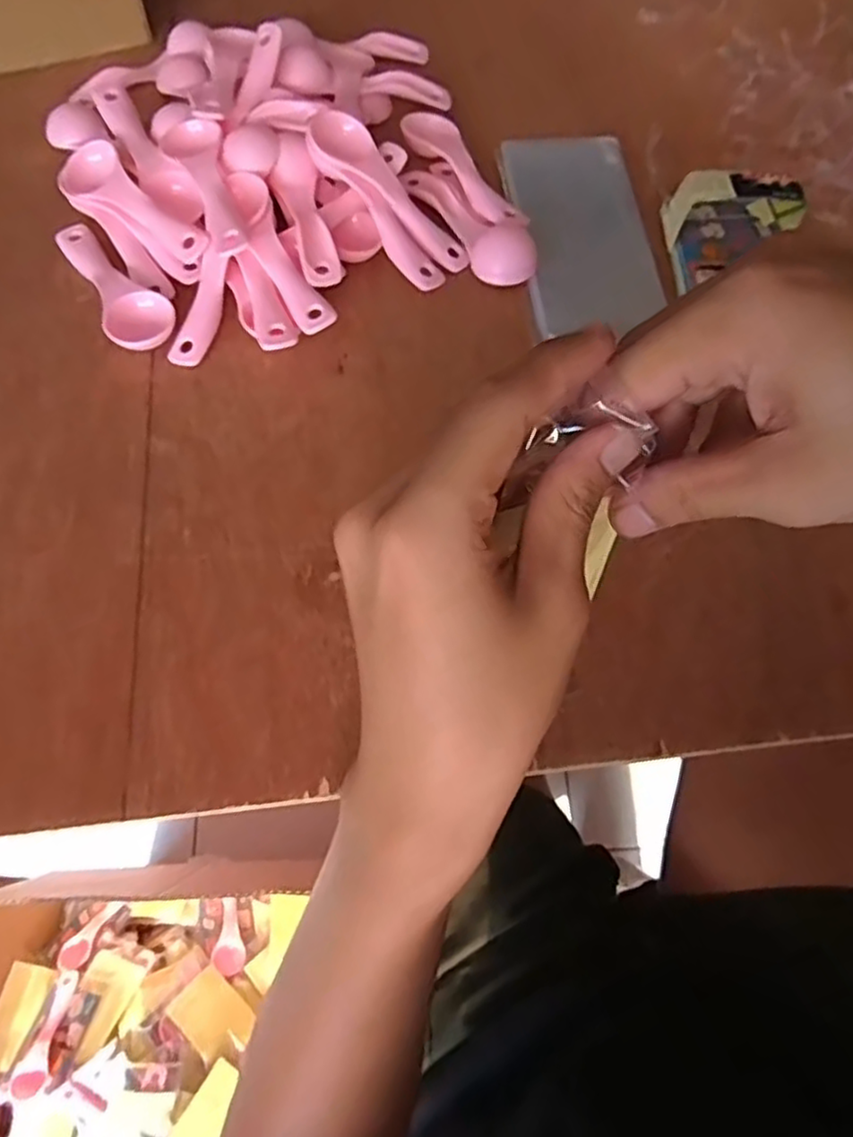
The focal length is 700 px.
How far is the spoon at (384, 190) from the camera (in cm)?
39.1
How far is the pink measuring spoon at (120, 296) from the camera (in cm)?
38.0
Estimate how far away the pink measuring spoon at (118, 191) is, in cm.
39.2
